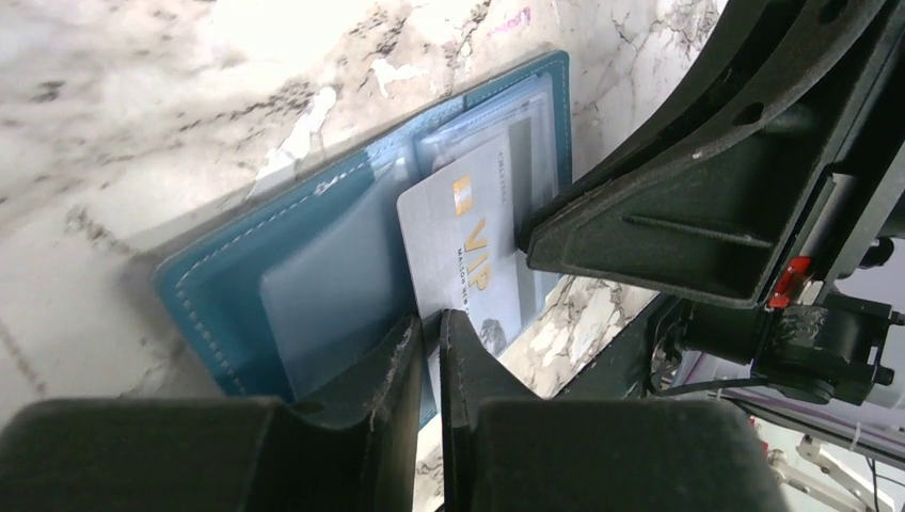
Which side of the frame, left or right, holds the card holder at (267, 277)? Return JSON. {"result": "left"}
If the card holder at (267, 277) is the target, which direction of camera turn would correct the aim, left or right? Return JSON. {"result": "left"}
